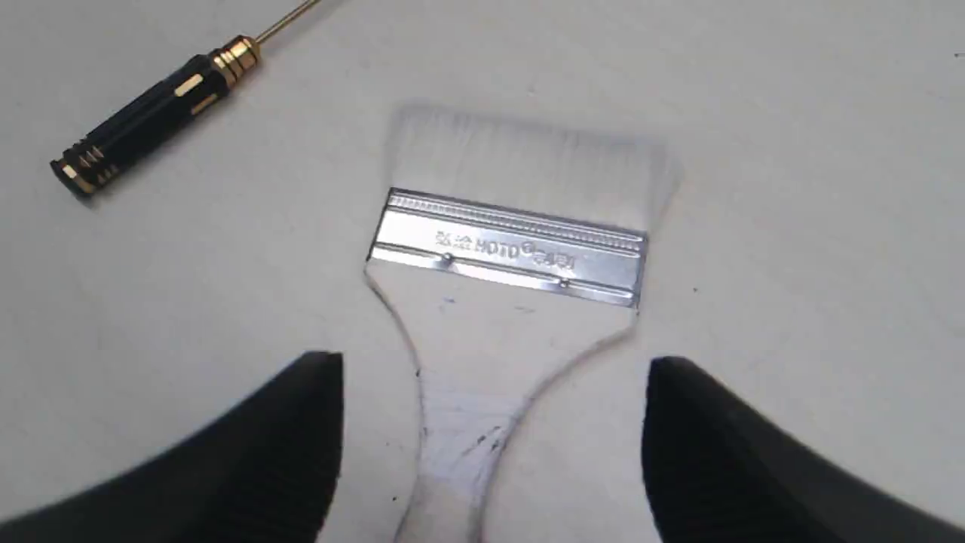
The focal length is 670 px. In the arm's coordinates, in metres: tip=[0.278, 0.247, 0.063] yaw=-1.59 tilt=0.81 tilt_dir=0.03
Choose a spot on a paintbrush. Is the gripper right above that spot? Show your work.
Paintbrush: at (513, 302)
Spot straight below the gripper: (501, 472)
Gap right in the picture ≈ 0.003 m
Gap up in the picture ≈ 0.055 m
Picture right, in the arm's axes = (cos(yaw), sin(yaw)) = (cos(-1.59), sin(-1.59)) = (-0.019, -1.000)
Picture up, in the arm's axes = (-sin(yaw), cos(yaw)) = (1.000, -0.019)
Move = gap right × picture right + gap up × picture up = 0.003 × (-0.019, -1.000) + 0.055 × (1.000, -0.019) = (0.055, -0.004) m
Target = tip + move = (0.278, 0.247) + (0.055, -0.004) = (0.333, 0.243) m
Distance to move = √(0.055² + (-0.004)²) = 0.055 m
Lined up (within 0.02 m)? 0.055 ≥ 0.02, so no
